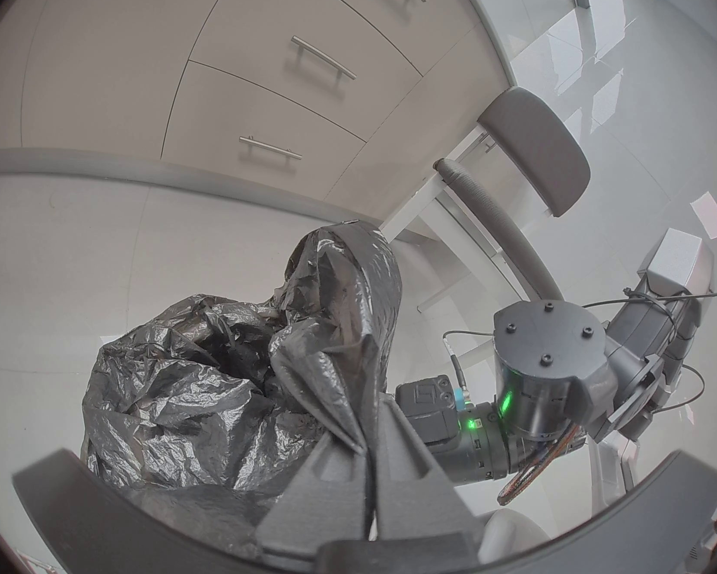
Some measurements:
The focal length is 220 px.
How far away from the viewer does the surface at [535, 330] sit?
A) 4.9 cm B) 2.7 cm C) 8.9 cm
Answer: C
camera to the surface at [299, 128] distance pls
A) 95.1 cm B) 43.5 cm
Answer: B
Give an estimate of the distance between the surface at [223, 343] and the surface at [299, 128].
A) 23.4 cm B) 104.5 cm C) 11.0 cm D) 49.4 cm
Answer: D
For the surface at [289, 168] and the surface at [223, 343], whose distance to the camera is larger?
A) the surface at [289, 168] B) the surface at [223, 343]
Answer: A
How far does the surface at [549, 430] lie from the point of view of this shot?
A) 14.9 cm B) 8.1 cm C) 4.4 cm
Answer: B
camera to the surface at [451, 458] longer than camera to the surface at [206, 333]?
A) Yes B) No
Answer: B
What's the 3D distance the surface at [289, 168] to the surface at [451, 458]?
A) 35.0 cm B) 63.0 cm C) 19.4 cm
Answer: B
